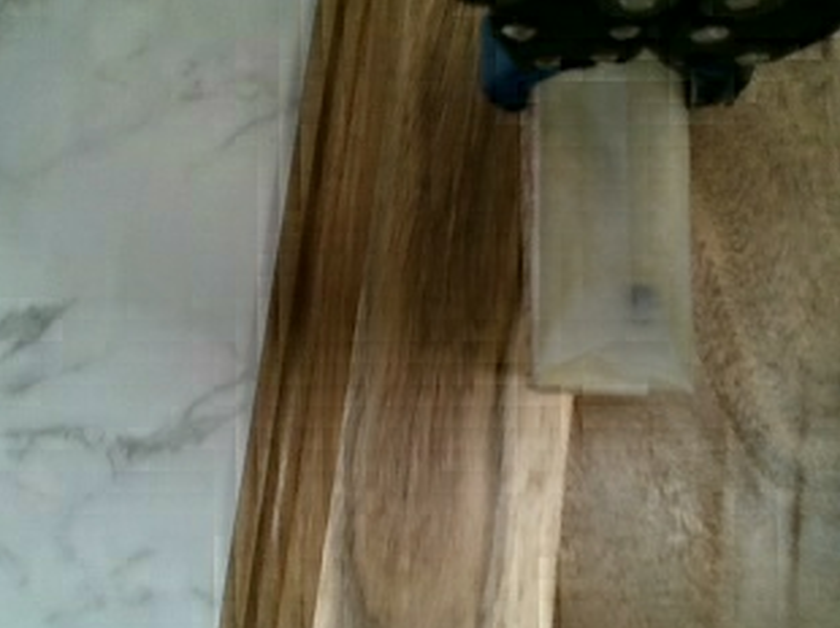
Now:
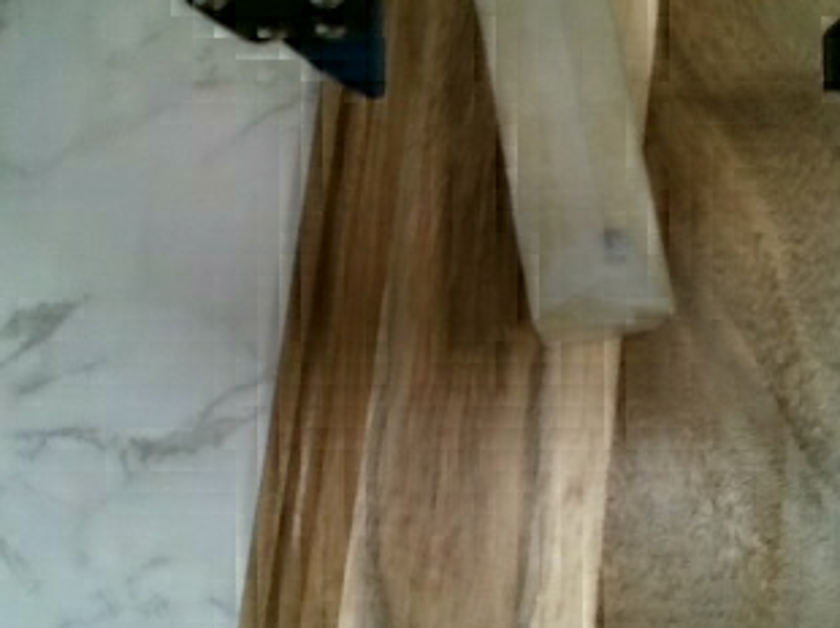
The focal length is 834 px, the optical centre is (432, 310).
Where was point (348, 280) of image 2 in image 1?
[324, 285]
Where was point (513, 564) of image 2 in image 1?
[478, 549]
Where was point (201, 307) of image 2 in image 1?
[185, 310]
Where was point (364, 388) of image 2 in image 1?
[340, 386]
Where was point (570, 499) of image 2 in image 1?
[531, 489]
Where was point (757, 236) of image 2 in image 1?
[701, 245]
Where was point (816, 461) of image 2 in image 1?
[754, 452]
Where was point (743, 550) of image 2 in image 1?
[688, 535]
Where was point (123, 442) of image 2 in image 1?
[109, 440]
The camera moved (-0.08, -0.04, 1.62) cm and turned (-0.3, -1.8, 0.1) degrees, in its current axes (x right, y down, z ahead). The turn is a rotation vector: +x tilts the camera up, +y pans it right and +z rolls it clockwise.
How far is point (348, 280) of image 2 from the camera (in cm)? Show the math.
In image 1: (324, 285)
Lens distortion: small
Without the rotation = (324, 285) rotated by (0.3, 1.8, -0.1) degrees = (350, 281)
Disparity in x = 350 - 348 = 2 px, too small to triangulate
Depth ≈ 23.1 cm
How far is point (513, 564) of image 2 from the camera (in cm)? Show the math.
In image 1: (478, 549)
Lens distortion: small
Without the rotation = (478, 549) rotated by (0.3, 1.8, -0.1) degrees = (505, 545)
Disparity in y = 545 - 564 = -19 px
Pixels from centre = 545 - 310 = 235 px
Depth = (focal length * move down - pixels from centre * move ahead) / disparity = (834 * (-0.04) - 235 * 1.62) / (-19) = (-33.36 - 380.7) / (-19) = -414.06 / (-19) = 21.8 cm
